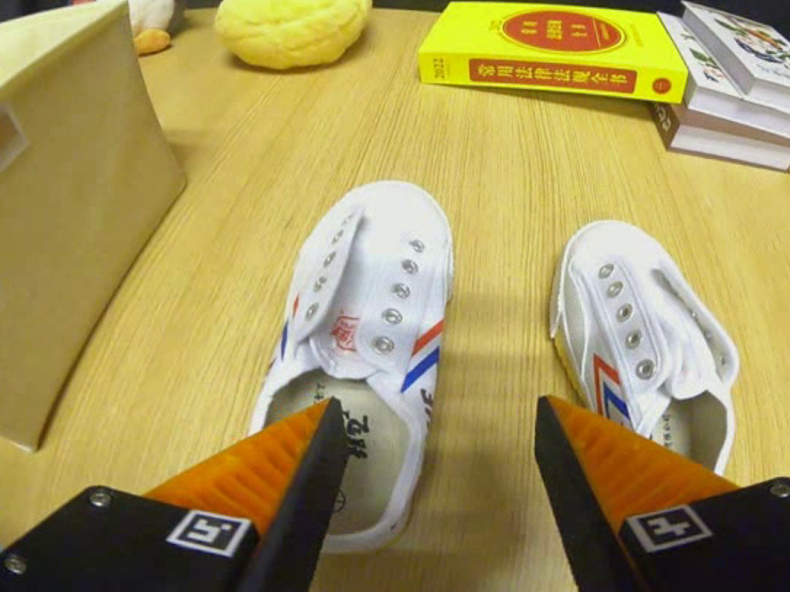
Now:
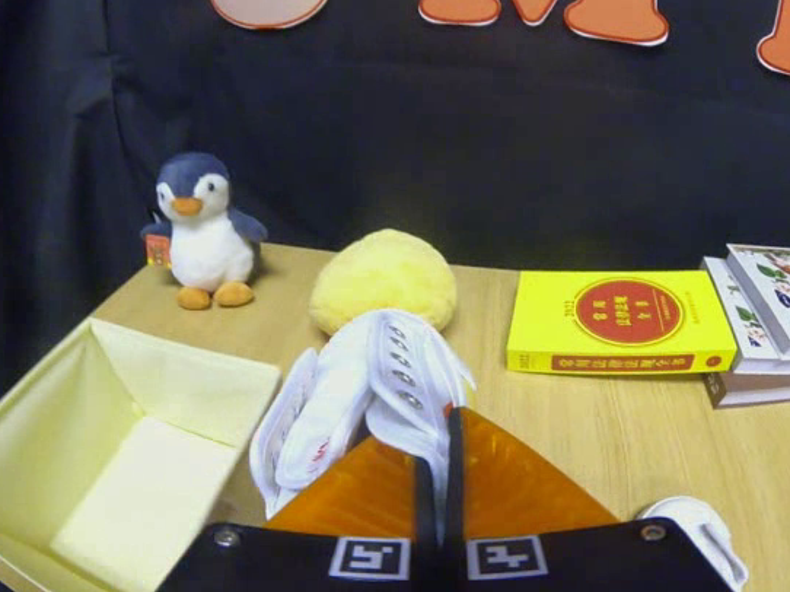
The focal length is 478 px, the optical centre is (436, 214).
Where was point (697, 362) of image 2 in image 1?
[641, 83]
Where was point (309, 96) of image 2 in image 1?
out of view
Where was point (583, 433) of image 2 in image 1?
[503, 146]
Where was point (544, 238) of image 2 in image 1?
[485, 1]
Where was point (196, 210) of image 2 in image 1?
out of view
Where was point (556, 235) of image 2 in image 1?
out of view
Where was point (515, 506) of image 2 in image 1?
on the gripper
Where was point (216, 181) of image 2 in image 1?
out of view
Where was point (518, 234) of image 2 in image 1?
out of view
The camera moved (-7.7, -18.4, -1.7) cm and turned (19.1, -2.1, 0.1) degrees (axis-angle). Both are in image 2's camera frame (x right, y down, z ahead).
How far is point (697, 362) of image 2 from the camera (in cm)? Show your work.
Same point in image 1: (641, 83)
Lens distortion: too large to triangulate
Depth by eye ≈ 44.8 cm
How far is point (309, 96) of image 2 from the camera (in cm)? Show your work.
Same point in image 1: out of view, so can't triangulate
Depth by eye ≈ 76.6 cm
